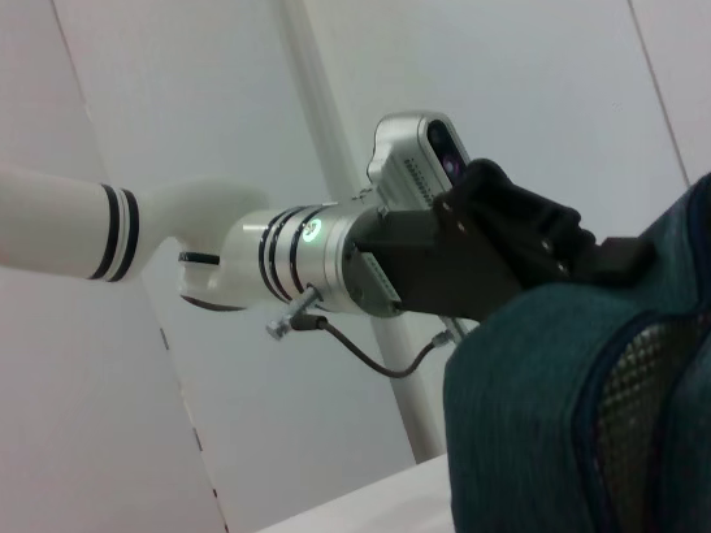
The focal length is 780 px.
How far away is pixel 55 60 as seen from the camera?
53.21 inches

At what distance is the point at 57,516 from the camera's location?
1.35 metres

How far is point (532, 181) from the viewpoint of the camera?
861mm

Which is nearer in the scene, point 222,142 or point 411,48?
point 411,48

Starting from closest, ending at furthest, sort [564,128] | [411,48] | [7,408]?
[564,128], [411,48], [7,408]

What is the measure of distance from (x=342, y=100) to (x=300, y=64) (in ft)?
0.50

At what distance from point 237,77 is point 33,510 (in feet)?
2.66

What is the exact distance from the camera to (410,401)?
1.43 metres

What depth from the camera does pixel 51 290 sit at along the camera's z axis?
4.496 ft

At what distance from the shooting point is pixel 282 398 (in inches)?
55.15

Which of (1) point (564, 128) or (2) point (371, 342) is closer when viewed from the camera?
(1) point (564, 128)

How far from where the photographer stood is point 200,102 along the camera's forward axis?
4.507 ft

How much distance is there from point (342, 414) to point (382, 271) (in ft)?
3.35

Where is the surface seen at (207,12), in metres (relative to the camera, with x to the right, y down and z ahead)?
(-0.253, -0.435, 1.371)

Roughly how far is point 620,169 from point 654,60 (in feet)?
0.36

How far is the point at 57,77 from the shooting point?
1353 mm

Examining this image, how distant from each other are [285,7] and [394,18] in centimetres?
41.0

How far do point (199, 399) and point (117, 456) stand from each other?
6.56 inches

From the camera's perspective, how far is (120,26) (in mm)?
1359

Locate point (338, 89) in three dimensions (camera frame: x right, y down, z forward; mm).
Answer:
(-27, -285, 1273)

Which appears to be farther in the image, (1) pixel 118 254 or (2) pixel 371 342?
(2) pixel 371 342

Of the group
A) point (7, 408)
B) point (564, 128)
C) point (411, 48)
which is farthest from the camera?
point (7, 408)

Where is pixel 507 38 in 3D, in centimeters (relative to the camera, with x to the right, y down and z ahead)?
(15.9, -23.9, 82.9)
